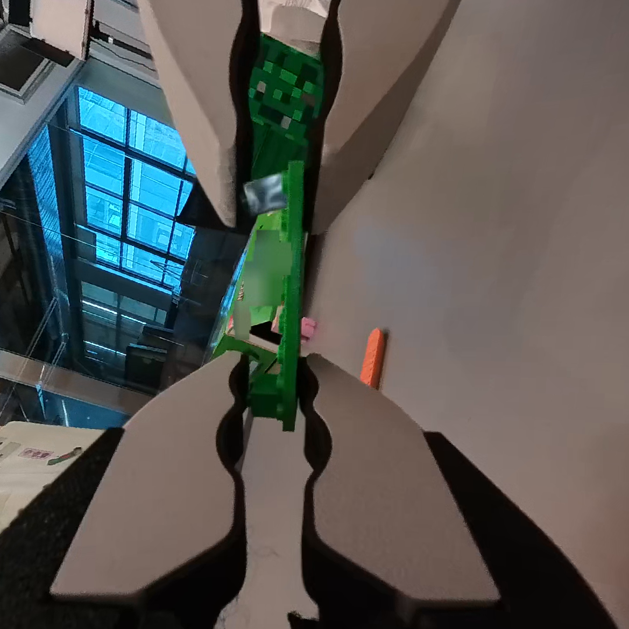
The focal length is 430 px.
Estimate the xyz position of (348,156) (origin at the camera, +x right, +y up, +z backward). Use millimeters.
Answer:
(6, 34, -109)

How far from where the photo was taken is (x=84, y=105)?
15.207 feet

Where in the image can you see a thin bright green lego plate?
(291, 285)

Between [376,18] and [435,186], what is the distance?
21.6cm

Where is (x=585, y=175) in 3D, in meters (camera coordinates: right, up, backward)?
(0.098, 0.047, -0.184)

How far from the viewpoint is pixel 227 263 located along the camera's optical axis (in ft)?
13.912

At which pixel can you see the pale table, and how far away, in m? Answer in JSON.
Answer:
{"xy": [592, 263], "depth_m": 0.162}

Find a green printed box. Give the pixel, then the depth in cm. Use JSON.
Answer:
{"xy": [284, 90], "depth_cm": 43.3}

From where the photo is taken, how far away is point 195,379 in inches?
4.24

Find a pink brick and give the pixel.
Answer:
(309,327)

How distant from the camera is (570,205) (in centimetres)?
18.5

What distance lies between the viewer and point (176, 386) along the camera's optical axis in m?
0.105

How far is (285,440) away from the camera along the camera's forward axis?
0.394 meters

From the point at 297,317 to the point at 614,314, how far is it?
0.101 m

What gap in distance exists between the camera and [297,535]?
0.933ft

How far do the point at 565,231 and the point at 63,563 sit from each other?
0.629 feet

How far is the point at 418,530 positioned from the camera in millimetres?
69

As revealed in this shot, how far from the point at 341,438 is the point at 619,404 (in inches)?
3.47
